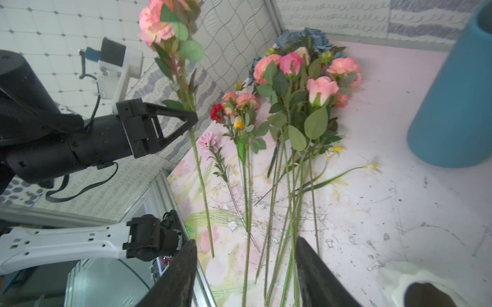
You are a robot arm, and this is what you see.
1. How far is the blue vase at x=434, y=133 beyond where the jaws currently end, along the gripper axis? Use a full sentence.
Depth-wise, along the approach, the blue vase at x=434, y=133 lies in front of the fingers by 16.9 centimeters.
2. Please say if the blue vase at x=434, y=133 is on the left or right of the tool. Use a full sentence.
Relative to the end effector, the blue vase at x=434, y=133 falls on the right.
